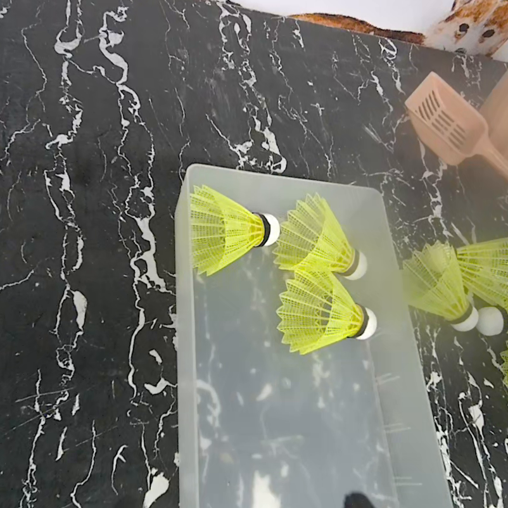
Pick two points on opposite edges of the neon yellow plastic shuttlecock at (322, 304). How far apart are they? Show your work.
True span ≈ 5.4 cm
Opposite edges: (314, 271), (332, 343)
Span in pixels = √((332 - 314)² + (343 - 271)²) = 74 px
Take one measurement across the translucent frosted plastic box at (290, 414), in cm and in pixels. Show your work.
True span ≈ 17.8 cm
Opposite edges: (178, 416), (430, 412)
Span in pixels = √((430 - 178)² + (416 - 412)²) = 252 px
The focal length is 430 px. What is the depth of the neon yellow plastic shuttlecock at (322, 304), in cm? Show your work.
Depth = focal length · true span / span in pixels = 430 · 5.4 / 74 = 31.4 cm
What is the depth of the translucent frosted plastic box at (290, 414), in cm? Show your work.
Depth = focal length · true span / span in pixels = 430 · 17.8 / 252 = 30.4 cm
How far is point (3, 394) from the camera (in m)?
0.270
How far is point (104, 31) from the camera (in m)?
0.411
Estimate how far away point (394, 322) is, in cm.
33.5
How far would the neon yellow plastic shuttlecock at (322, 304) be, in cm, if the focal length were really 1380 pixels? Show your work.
Depth = focal length · true span / span in pixels = 1380 · 5.4 / 74 = 100.7 cm
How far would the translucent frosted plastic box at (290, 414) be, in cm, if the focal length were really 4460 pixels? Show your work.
Depth = focal length · true span / span in pixels = 4460 · 17.8 / 252 = 315.0 cm
